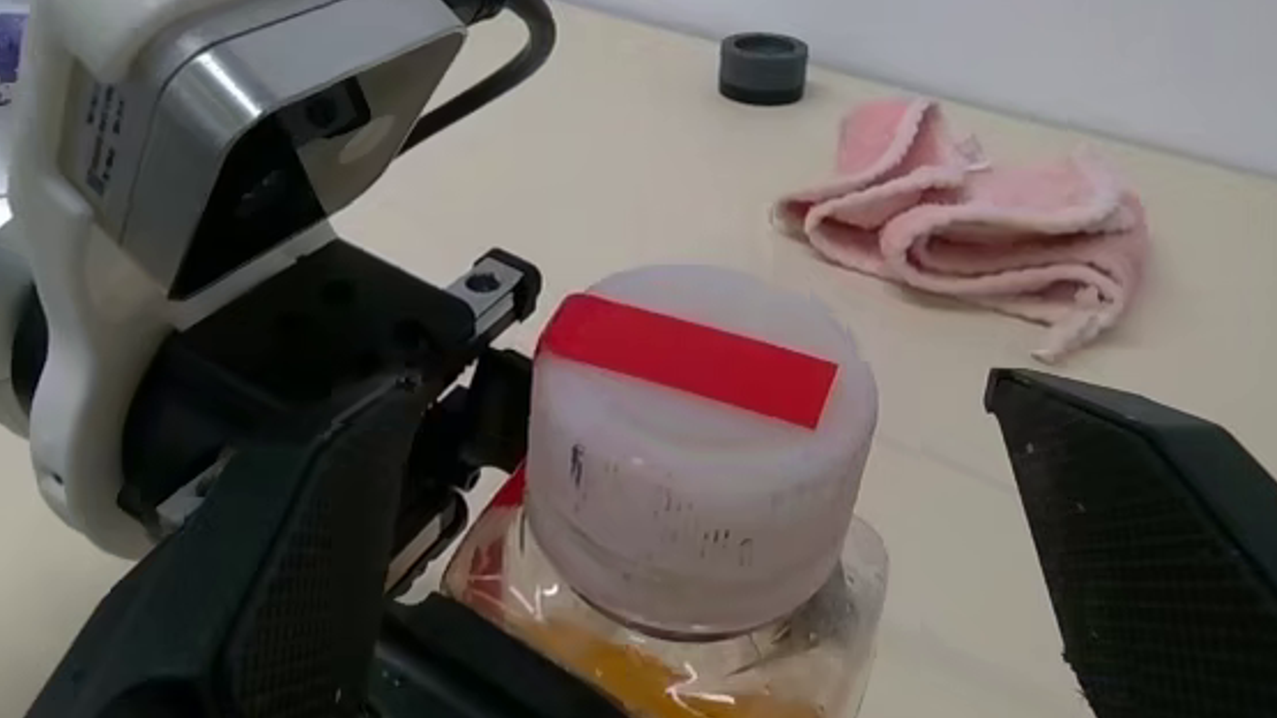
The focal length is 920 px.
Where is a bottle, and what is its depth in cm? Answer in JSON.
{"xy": [679, 548], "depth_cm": 10.3}
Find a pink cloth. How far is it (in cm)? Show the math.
Pixel: (1043, 242)
Edges: (839, 151), (1135, 289)
Size in pixels = sqrt((1135 - 839)**2 + (289 - 151)**2) = 327 px
Physical size ~ 16.2 cm
Depth = focal length * physical size / size in pixels = 920 * 16.2 / 327 = 45.6 cm
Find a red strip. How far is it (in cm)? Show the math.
Pixel: (755, 376)
Edges: (552, 317), (826, 397)
Size in pixels = sqrt((826 - 552)**2 + (397 - 317)**2) = 285 px
Physical size ~ 3.3 cm
Depth = focal length * physical size / size in pixels = 920 * 3.3 / 285 = 10.7 cm
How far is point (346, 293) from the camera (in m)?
0.155
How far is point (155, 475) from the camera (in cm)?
14.0
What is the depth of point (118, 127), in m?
0.102
